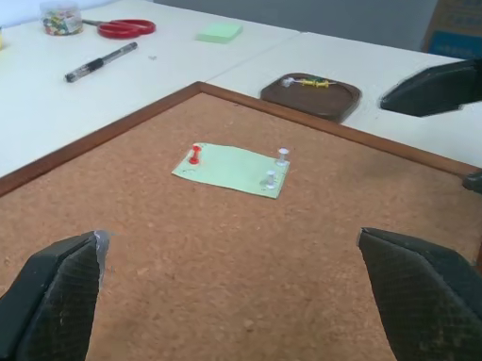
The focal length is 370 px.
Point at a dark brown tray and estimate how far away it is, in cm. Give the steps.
Pixel: (335, 102)
Opposite edges: (273, 82), (355, 107)
Apparent size = sqrt((355 - 273)^2 + (107 - 82)^2) = 86 px
Physical size ≈ 9.1 cm
Distance from the camera = focal length * physical size / apparent size = 370 * 9.1 / 86 = 39.2 cm
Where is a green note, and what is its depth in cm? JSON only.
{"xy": [227, 167], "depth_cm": 26.9}
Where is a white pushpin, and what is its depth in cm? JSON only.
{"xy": [282, 151], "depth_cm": 26.8}
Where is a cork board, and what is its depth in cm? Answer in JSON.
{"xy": [238, 320], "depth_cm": 17.2}
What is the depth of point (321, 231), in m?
0.219
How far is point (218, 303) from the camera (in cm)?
17.9
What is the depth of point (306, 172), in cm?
26.6
